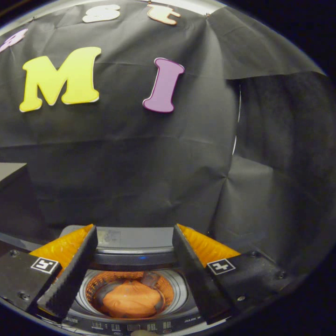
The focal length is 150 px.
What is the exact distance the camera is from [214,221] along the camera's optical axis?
75.0 cm

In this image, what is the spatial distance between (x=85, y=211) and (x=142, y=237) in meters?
0.54

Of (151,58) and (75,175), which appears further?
(75,175)

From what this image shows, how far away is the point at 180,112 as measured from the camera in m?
0.64

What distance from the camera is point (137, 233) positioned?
1.177 ft

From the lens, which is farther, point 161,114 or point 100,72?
point 161,114

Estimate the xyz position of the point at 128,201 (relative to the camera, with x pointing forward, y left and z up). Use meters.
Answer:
(0.778, 0.209, -0.209)

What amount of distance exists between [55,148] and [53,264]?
2.084 ft

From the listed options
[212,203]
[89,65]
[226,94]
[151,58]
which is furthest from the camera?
[212,203]

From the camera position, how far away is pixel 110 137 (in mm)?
588

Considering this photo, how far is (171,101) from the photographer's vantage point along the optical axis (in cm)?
61.0

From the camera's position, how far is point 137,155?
0.68m

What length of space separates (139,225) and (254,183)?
71.0 cm

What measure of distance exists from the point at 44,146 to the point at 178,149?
619mm

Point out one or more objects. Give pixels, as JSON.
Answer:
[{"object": "drum", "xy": [168, 285]}, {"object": "orange garment", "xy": [130, 298]}]

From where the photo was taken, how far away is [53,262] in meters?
0.05

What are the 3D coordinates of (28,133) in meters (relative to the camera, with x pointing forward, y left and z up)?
(0.415, 0.585, 0.182)

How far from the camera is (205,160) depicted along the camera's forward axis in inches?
27.01
